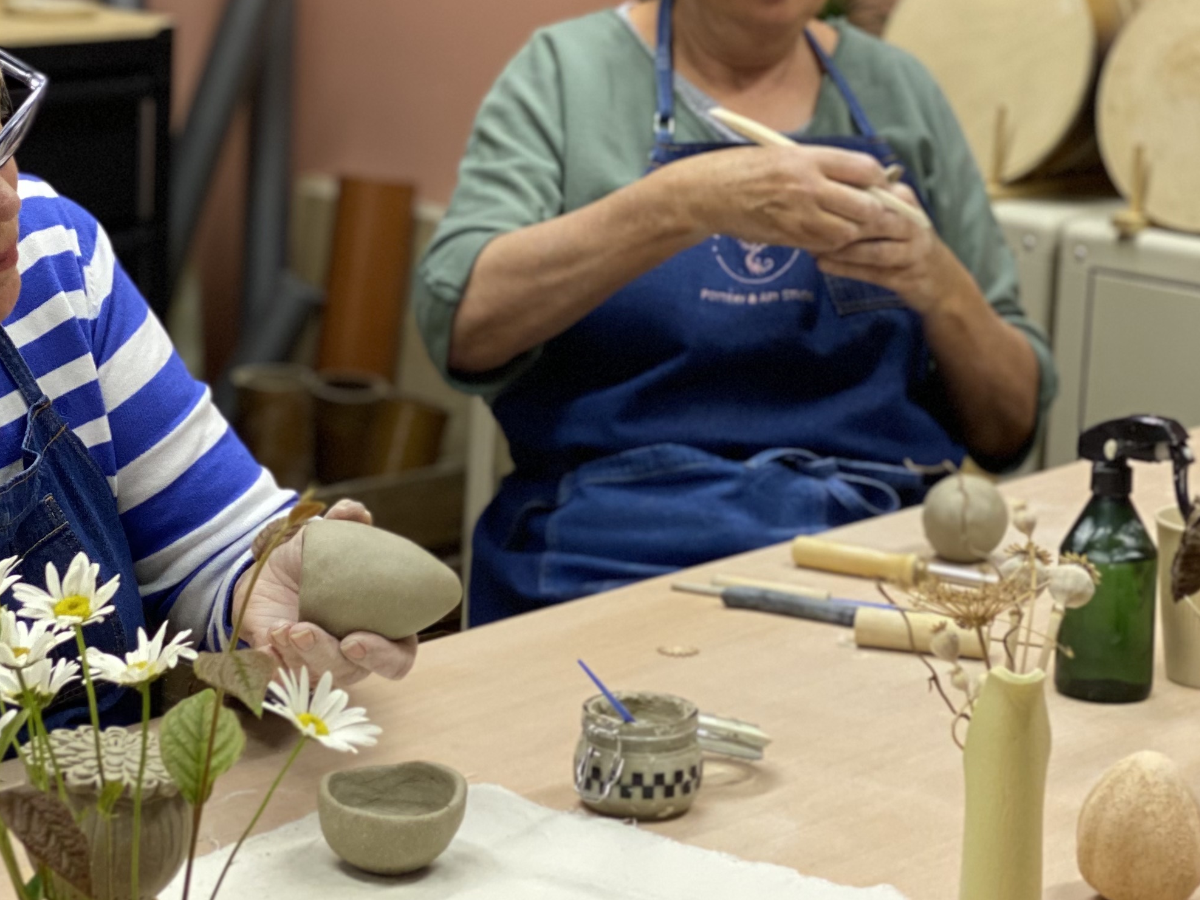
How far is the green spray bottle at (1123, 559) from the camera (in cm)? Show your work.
Edge pixels: (1143, 415), (1099, 701)
True size ≈ 20.9 cm
Apparent size = √((1143 − 1099)² + (701 − 415)²) = 289 px
Focal length ≈ 2750 px
Distance = focal length × true size ÷ apparent size = 2750 × 20.9 ÷ 289 = 198.9 cm
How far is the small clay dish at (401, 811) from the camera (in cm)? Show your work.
Edge pixels: (318, 812), (464, 812)
True size ≈ 8.5 cm
Apparent size = 464 − 318 = 146 px
Distance = focal length × true size ÷ apparent size = 2750 × 8.5 ÷ 146 = 160.1 cm
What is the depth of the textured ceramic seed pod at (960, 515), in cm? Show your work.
Edge pixels: (965, 468), (965, 563)
True size ≈ 7.8 cm
Apparent size = 563 − 468 = 95 px
Distance = focal length × true size ÷ apparent size = 2750 × 7.8 ÷ 95 = 225.8 cm
